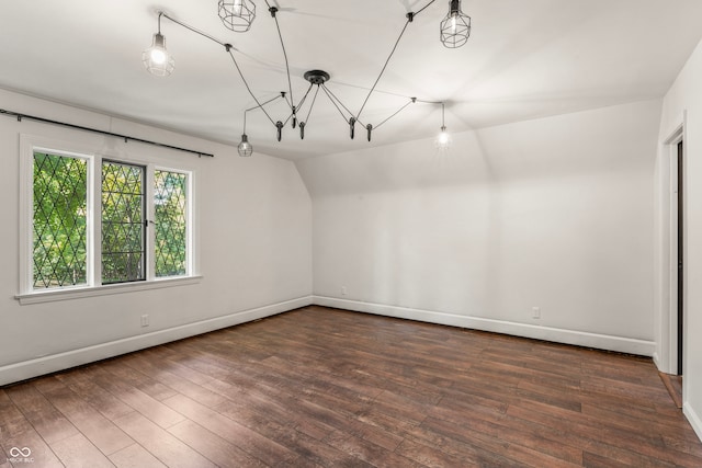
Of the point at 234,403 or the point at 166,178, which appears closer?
the point at 234,403

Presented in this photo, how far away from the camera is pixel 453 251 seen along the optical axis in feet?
15.1

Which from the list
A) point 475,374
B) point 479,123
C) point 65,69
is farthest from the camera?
point 479,123

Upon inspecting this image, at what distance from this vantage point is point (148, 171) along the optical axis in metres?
3.82

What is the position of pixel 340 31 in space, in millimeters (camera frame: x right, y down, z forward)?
(-63, -1227, 2002)

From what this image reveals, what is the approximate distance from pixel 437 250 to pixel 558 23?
125 inches

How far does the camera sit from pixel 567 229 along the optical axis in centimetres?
381

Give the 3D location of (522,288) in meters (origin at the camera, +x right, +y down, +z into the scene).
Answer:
(2.13, 0.68, 4.11)

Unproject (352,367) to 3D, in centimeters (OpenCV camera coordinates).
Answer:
(2, 130, 323)

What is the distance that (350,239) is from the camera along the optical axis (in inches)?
221

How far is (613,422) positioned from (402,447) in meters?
1.51

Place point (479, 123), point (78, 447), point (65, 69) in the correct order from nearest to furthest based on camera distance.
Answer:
point (78, 447), point (65, 69), point (479, 123)

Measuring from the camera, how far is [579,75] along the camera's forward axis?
8.42ft

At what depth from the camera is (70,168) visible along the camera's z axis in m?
3.29

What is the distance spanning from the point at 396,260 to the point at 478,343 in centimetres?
171

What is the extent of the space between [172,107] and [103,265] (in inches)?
71.0

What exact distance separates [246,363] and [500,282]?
3193 millimetres

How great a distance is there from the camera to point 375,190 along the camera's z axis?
5.30 metres

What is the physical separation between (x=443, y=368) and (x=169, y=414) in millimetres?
2347

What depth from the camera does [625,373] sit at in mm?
3053

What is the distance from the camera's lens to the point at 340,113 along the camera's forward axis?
3.42 m

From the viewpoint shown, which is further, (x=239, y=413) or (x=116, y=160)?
(x=116, y=160)

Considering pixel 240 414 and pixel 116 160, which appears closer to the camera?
pixel 240 414
